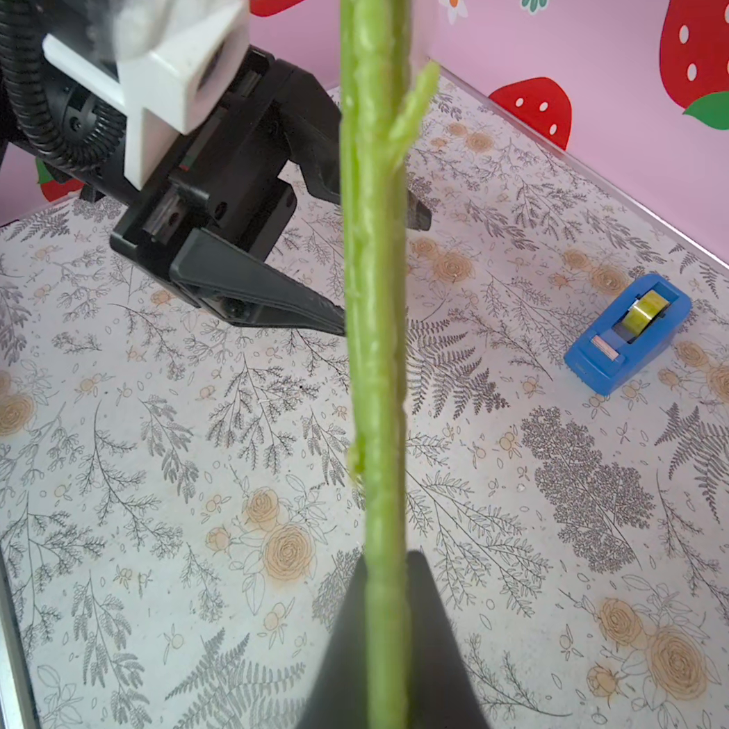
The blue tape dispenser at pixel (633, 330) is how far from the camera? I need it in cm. approximately 43.5 centimetres
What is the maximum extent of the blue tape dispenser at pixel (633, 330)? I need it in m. approximately 0.124 metres
